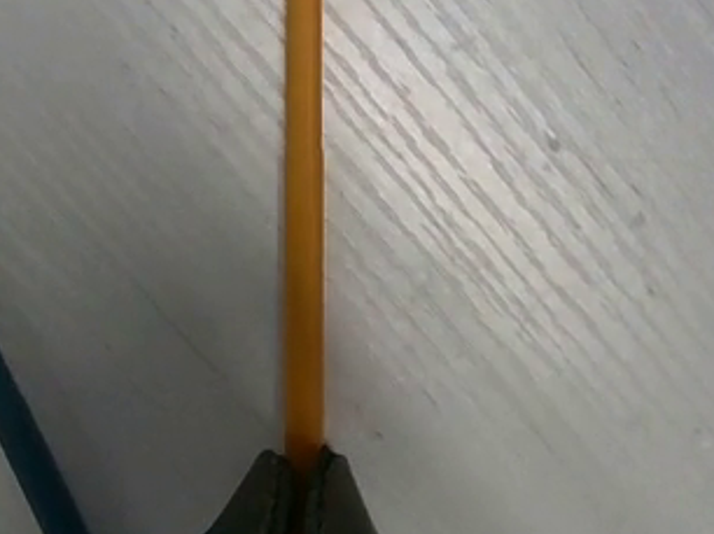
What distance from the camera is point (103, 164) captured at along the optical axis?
0.466 ft

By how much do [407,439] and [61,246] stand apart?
63mm

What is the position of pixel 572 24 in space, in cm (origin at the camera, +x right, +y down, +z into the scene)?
(3.4, -3.7, 14.8)

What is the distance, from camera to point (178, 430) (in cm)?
14.6

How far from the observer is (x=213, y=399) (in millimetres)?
146

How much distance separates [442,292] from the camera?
0.488 ft

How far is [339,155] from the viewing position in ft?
0.477

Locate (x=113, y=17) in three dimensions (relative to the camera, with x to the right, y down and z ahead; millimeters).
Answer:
(-36, -37, 141)

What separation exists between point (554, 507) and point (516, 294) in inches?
1.47

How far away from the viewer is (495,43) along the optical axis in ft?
0.481

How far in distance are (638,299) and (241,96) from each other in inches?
2.83

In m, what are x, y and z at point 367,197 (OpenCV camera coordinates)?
(0.002, -0.011, 0.146)

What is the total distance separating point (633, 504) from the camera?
0.508 feet

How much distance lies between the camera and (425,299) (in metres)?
0.148

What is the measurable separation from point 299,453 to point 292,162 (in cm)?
4.7

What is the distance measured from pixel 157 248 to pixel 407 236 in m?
0.039

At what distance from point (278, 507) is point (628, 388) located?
6.8 cm

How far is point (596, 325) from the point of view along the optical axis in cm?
15.2
